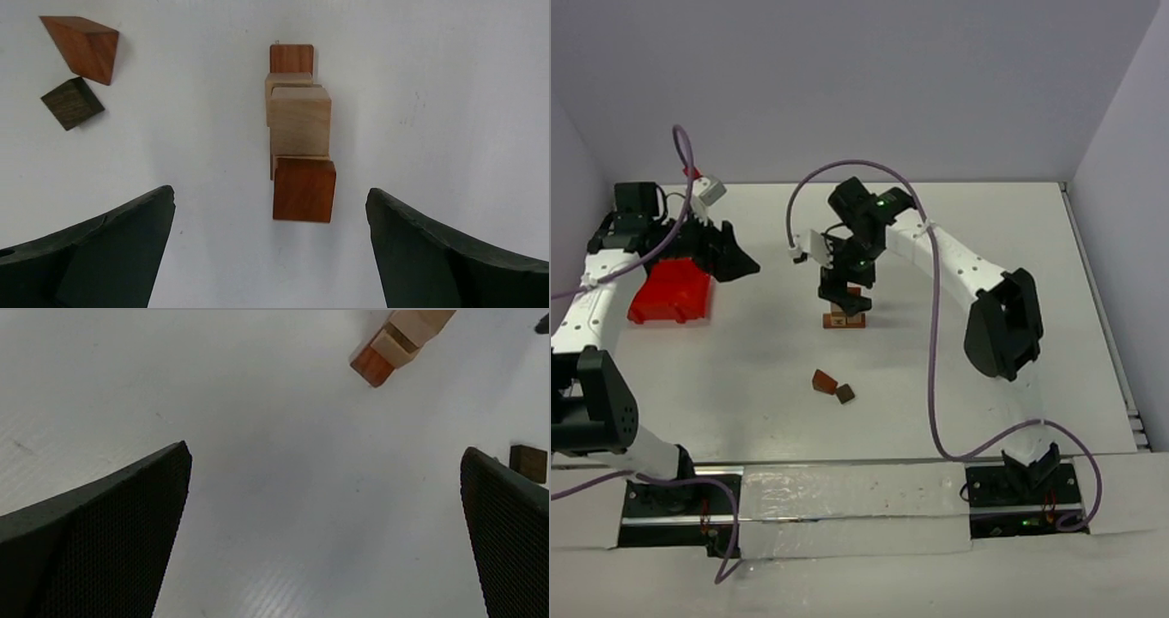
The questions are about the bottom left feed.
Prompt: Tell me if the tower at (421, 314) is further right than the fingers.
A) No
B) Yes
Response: B

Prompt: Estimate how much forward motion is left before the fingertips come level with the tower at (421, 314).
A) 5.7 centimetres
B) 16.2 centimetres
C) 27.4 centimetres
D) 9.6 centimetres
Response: B

